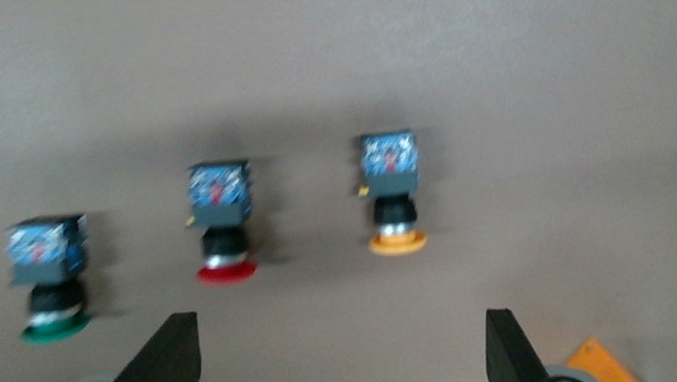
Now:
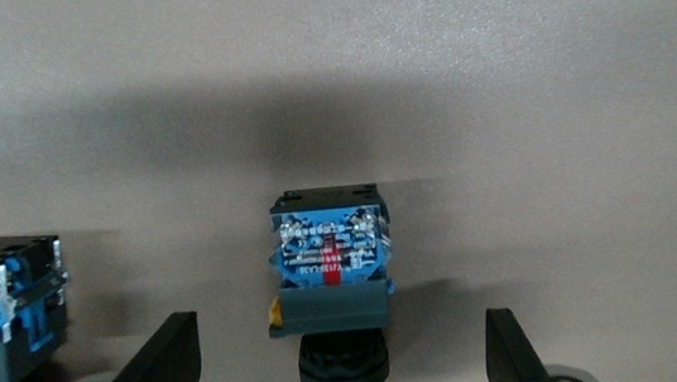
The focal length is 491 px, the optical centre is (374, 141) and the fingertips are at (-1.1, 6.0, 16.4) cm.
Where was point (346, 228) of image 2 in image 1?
[397, 144]
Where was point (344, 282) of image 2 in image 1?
[396, 170]
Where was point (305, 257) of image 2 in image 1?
[378, 158]
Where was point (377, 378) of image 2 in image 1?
[411, 217]
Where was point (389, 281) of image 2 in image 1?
[417, 174]
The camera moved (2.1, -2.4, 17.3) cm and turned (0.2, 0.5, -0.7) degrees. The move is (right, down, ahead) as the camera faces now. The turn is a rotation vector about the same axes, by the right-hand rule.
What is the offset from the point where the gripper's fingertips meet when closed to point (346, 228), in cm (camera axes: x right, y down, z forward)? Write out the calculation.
Match in image 1: (397, 144)
Lens distortion: small
Corrected for the turn = (397, 144) rotated by (-0.2, -0.5, 0.7) degrees = (393, 146)
Shift in y = 146 - 228 = -82 px
Pixels from centre = 146 - 141 = 5 px
Depth = (focal length * move down - pixels from centre * move ahead) / shift = (491 * (-2.4) - 5 * 17.3) / (-82) = (-1178.4 - 86.5) / (-82) = -1264.9 / (-82) = 15.4 cm
Right of the camera = (x - centre x) * depth / focal length = (346 - 374) * 15.4 / 491 = -0.9 cm
Down from the camera = (y - centre y) * depth / focal length = (228 - 141) * 15.4 / 491 = 2.7 cm
Offset = (right, down, depth) - fingertips = (-0.9, 2.7, 15.4) - (-1.1, 6.0, 16.4) = (0.2, -3.3, -1.0) cm
Between the fingers? no
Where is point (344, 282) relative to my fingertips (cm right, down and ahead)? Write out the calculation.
Match in image 1: (396, 170)
Lens distortion: small
Corrected for the turn = (396, 170) rotated by (-0.2, -0.5, 0.7) degrees = (391, 172)
Shift in y = 172 - 282 = -110 px
Pixels from centre = 172 - 141 = 31 px
Depth = (focal length * move down - pixels from centre * move ahead) / shift = (491 * (-2.4) - 31 * 17.3) / (-110) = (-1178.4 - 536.3) / (-110) = -1714.7 / (-110) = 15.6 cm
Right of the camera = (x - centre x) * depth / focal length = (344 - 374) * 15.6 / 491 = -1.0 cm
Down from the camera = (y - centre y) * depth / focal length = (282 - 141) * 15.6 / 491 = 4.5 cm
Offset = (right, down, depth) - fingertips = (-1.0, 4.5, 15.6) - (-1.1, 6.0, 16.4) = (0.1, -1.5, -0.8) cm
Between the fingers? maybe
